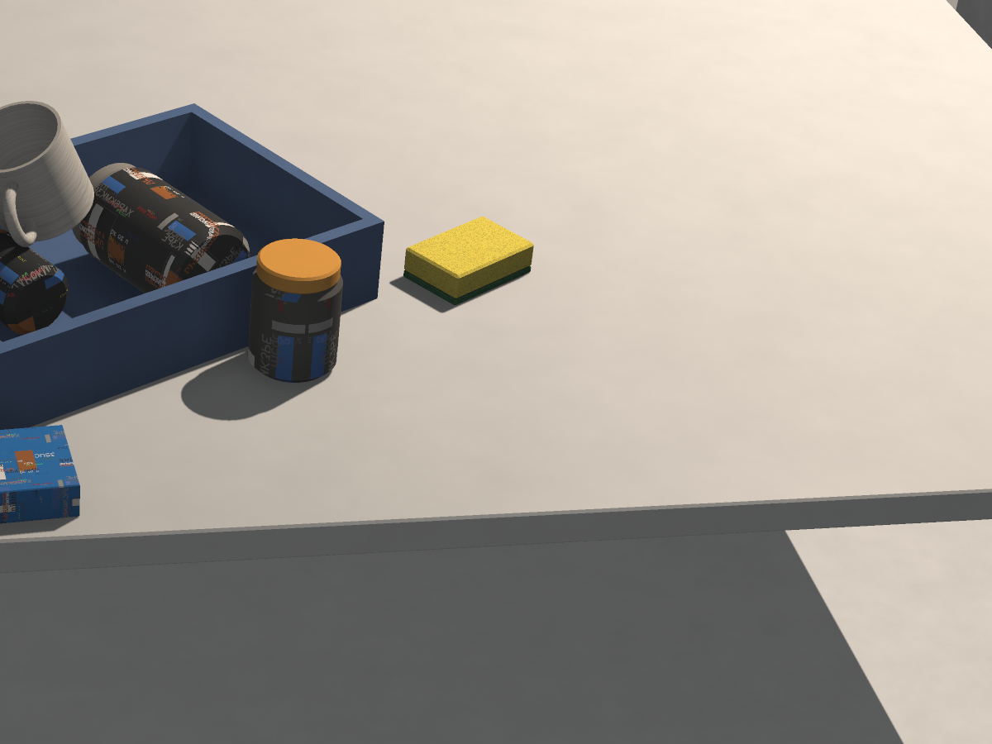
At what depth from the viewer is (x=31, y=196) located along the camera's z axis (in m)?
1.933

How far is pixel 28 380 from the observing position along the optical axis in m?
1.814

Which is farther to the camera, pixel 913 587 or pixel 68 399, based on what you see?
pixel 913 587

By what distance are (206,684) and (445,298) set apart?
0.888 m

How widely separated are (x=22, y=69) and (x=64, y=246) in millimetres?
360

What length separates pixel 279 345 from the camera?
1906mm

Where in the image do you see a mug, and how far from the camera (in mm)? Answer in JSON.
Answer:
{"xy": [42, 182], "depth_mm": 1928}

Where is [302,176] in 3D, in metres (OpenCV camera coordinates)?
(-0.166, -0.168, 2.071)

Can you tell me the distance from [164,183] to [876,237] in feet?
2.217

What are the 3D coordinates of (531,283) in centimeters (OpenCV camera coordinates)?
(3.1, -7.7, 210.6)

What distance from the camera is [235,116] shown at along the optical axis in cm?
232.2

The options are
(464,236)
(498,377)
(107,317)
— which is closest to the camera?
(107,317)

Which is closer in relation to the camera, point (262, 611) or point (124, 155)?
point (124, 155)

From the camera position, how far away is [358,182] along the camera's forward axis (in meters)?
2.234

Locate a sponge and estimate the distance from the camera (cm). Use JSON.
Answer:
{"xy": [468, 260], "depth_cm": 206.9}

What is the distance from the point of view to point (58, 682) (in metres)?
2.764

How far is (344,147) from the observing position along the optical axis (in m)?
2.291

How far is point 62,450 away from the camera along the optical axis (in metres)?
1.767

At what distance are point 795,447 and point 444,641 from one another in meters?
1.054
